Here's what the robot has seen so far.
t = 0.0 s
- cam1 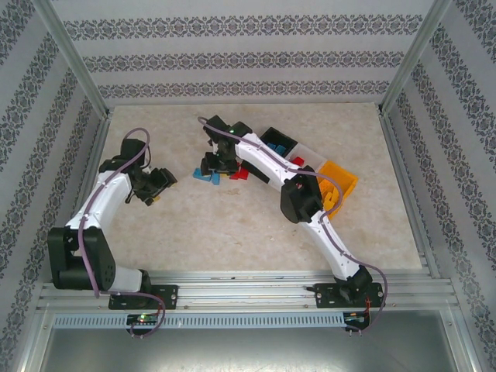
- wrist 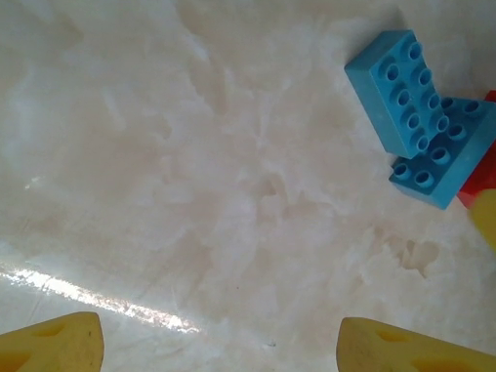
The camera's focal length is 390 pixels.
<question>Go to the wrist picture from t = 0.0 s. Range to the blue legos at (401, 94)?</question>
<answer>~7.9 inches</answer>
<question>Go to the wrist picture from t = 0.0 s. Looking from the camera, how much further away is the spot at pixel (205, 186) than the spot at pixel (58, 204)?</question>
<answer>~1.2 inches</answer>
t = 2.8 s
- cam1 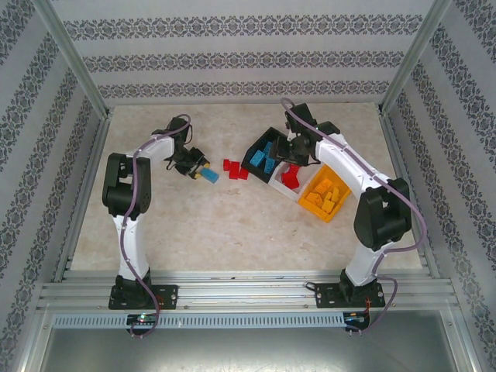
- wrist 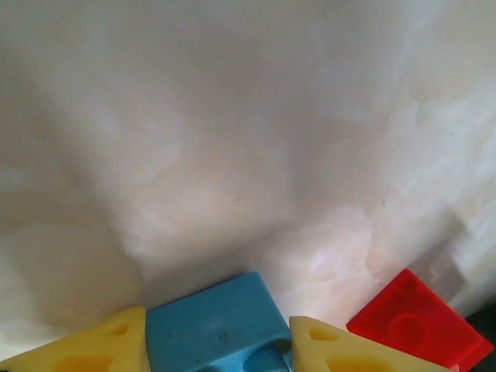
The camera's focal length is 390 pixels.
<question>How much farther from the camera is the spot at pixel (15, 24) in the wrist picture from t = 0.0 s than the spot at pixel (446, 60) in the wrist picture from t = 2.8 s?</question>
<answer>1.8 inches</answer>
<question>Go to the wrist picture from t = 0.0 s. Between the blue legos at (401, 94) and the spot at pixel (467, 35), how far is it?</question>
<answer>~3.2 inches</answer>
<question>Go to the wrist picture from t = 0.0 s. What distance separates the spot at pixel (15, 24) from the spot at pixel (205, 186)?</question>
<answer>~4.2 inches</answer>
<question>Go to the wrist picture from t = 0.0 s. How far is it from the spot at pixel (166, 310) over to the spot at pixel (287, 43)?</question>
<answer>~6.0 inches</answer>
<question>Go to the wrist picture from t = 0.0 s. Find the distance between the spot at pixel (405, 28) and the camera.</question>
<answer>~8.7 inches</answer>
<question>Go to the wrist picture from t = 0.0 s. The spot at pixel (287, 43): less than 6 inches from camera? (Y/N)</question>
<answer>N</answer>
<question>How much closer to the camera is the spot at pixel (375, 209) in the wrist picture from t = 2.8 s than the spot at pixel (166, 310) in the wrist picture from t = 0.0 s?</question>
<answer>3.7 inches</answer>
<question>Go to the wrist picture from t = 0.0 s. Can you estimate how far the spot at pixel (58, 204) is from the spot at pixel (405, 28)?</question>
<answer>~8.0 inches</answer>
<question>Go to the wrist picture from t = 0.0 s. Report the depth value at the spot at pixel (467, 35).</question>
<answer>~9.6 inches</answer>
